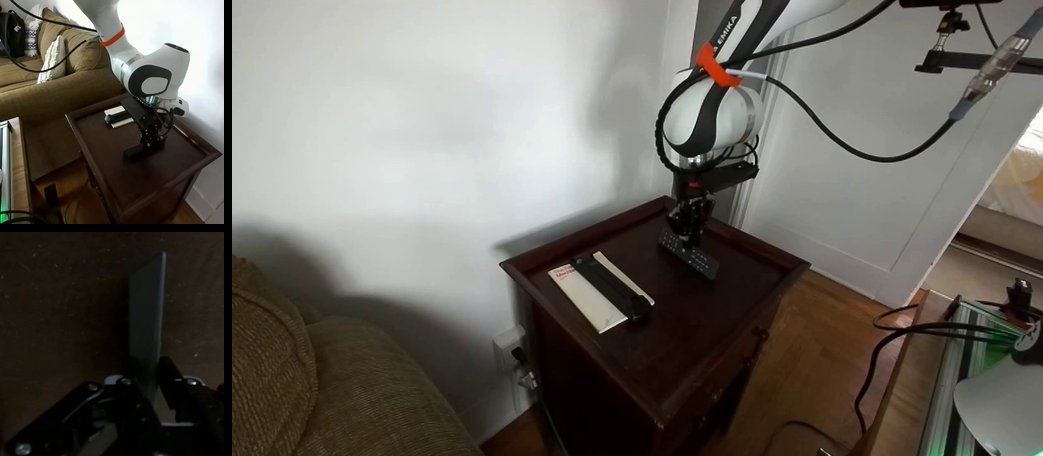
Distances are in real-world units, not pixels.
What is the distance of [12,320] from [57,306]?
0.043 metres

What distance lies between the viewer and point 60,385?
0.690ft

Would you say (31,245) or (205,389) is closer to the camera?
(205,389)

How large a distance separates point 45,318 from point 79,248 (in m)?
0.066

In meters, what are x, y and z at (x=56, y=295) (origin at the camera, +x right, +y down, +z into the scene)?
(-0.048, -0.042, 0.198)

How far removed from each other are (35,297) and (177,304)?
125 mm

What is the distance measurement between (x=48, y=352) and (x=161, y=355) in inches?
4.05

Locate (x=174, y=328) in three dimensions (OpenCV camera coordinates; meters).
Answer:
(0.055, -0.013, 0.206)

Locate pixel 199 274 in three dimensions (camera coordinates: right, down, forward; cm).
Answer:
(7.5, -5.9, 19.9)

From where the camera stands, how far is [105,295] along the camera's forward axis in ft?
0.654

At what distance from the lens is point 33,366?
20.7 cm

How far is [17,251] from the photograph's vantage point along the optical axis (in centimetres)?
19.1

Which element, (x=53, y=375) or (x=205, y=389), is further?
(x=53, y=375)

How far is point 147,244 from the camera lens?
19.4cm

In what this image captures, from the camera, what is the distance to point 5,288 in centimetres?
19.6

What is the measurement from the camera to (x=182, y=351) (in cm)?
20.9

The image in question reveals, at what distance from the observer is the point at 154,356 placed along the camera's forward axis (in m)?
0.155

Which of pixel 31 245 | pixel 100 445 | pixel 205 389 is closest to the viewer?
pixel 205 389

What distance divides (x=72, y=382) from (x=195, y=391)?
12.2 cm

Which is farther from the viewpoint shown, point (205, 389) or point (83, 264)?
point (83, 264)

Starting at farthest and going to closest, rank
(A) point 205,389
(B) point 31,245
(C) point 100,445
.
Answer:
(C) point 100,445 → (B) point 31,245 → (A) point 205,389

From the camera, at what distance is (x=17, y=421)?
0.215 meters

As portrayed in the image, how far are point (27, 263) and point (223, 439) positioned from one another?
0.188 meters
